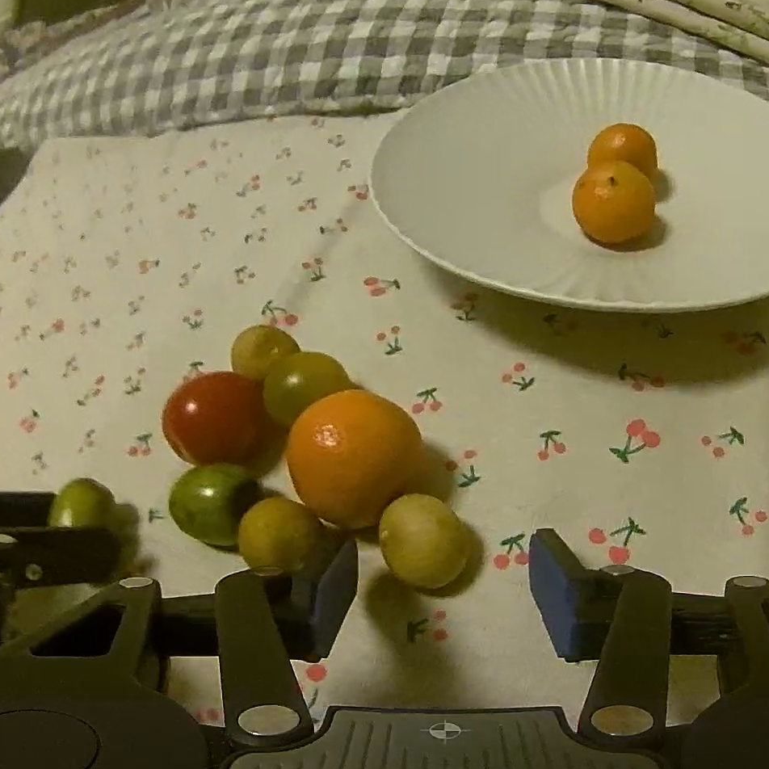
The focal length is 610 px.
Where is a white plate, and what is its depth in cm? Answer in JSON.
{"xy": [461, 197], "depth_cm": 26.3}
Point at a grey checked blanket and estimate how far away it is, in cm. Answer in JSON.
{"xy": [284, 44], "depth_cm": 37.5}
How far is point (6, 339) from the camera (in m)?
0.290
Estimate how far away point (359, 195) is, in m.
0.303
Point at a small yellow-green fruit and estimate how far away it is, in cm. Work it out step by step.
Pixel: (423, 540)
Edges: (387, 507), (459, 579)
Apparent size = √((459 − 387)² + (579 − 507)²) = 102 px
Physical size ≈ 2.9 cm
Depth = focal length × physical size / apparent size = 610 × 2.9 / 102 = 17.3 cm
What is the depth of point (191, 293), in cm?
27.7
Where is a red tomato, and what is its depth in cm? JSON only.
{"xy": [213, 417], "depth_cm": 19.4}
